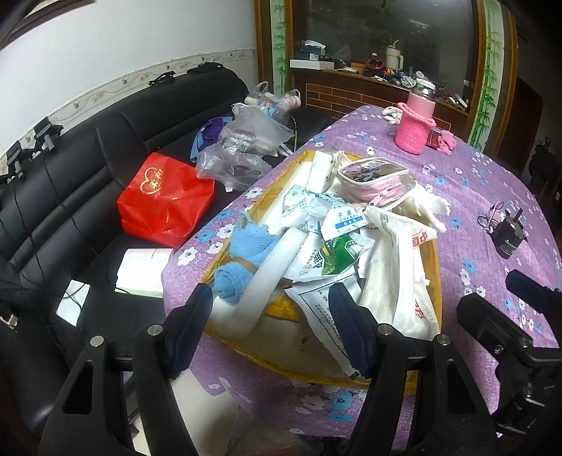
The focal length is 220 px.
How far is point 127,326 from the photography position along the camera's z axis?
1.545ft

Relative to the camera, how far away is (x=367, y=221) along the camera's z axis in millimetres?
172

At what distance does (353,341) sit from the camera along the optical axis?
0.247ft

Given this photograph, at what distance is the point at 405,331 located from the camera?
0.345 feet

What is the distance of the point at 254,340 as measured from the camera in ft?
0.521

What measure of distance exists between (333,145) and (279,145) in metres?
0.628

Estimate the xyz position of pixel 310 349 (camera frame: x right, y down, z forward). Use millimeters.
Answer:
(32, 96, 153)

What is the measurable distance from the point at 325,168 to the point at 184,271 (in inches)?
7.82

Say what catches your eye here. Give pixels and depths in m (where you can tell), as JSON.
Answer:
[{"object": "pink-trimmed clear pouch", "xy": [376, 175]}, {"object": "white foam tube", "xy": [270, 277], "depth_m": 0.141}, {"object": "red bag", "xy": [165, 200], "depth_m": 0.695}, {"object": "yellow tray", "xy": [434, 280], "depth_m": 0.149}, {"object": "black sofa", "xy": [70, 196]}, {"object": "blue knitted cloth", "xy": [252, 242], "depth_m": 0.180}]

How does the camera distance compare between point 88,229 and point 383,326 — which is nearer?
point 383,326

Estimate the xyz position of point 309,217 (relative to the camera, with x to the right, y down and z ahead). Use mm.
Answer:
(33, -11, 183)

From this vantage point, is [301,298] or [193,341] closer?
[193,341]

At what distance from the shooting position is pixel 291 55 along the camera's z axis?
1083 mm

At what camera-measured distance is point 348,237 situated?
0.166 m

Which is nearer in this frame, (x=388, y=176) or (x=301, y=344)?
(x=301, y=344)

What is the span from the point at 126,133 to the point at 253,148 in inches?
23.20

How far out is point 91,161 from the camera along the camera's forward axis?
0.603 meters

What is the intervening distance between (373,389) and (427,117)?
0.524 meters
